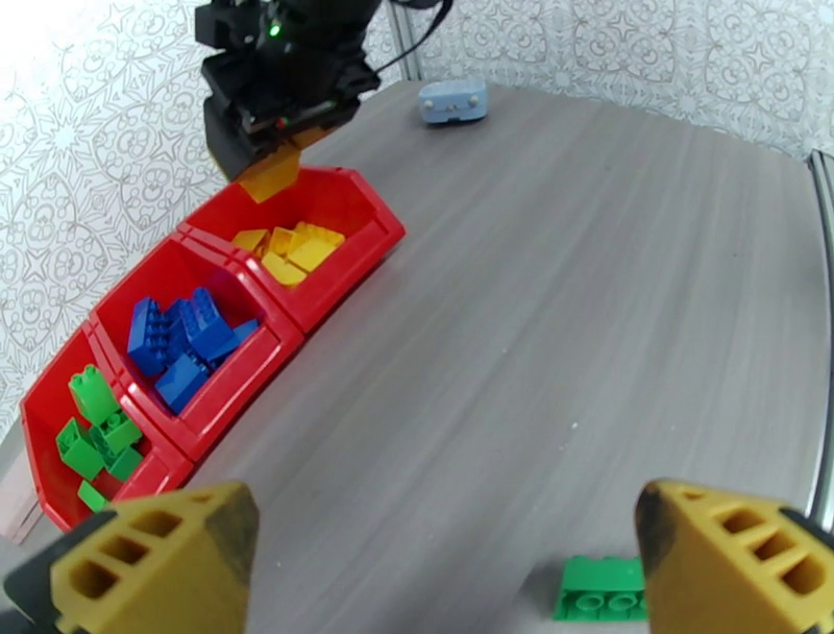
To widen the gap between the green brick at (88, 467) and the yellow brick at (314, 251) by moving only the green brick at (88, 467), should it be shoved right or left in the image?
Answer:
left
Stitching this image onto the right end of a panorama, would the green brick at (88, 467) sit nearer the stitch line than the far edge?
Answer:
yes
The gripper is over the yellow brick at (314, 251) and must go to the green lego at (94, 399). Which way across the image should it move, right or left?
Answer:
left
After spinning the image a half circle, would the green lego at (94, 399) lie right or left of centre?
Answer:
right
